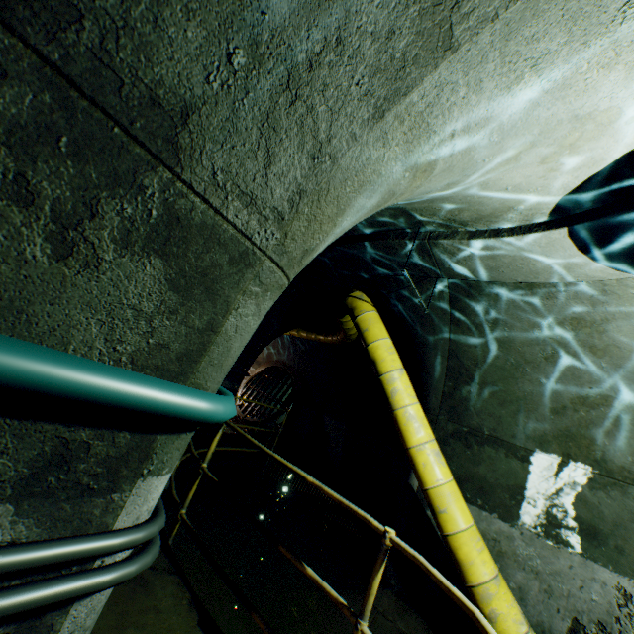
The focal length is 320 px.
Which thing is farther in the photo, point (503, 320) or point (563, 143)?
point (503, 320)

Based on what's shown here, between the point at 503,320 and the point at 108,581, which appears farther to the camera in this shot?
the point at 503,320

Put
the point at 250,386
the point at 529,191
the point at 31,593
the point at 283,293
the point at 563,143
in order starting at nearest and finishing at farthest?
the point at 31,593 < the point at 563,143 < the point at 529,191 < the point at 283,293 < the point at 250,386

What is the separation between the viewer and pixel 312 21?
0.91 metres

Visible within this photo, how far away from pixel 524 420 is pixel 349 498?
22.2 feet

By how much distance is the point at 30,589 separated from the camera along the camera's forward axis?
83 cm

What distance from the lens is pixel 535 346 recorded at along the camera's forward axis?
13.0 feet

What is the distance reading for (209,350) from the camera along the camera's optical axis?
119 centimetres

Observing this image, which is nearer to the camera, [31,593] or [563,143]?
[31,593]

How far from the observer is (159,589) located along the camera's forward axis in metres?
2.47

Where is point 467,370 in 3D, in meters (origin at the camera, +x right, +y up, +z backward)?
(2.22, -0.80, -4.70)

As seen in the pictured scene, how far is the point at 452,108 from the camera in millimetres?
1307

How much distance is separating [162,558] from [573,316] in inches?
187

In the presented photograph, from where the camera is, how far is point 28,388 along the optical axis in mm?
720

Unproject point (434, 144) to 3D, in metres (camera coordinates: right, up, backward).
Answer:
(0.52, 0.77, -1.41)

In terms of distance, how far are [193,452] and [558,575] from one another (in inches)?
172

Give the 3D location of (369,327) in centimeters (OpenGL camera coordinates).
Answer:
(77, -15, -471)

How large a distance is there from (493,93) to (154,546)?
2251 mm

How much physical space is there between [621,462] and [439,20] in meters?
4.65

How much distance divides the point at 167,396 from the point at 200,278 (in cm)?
39

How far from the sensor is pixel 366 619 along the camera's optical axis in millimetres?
1834

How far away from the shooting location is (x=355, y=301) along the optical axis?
502 cm

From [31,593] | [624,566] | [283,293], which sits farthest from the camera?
[283,293]
